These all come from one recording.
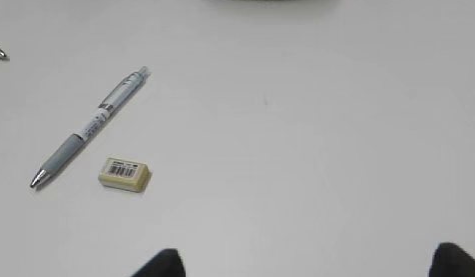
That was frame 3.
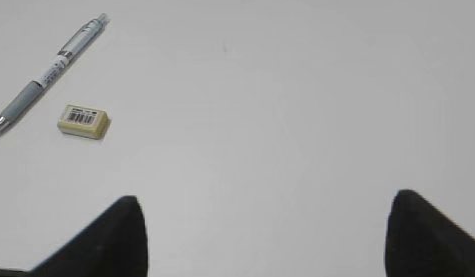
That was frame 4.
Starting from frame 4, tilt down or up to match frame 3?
up
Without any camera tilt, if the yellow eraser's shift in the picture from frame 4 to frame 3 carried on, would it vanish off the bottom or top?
bottom
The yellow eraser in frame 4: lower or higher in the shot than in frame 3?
higher
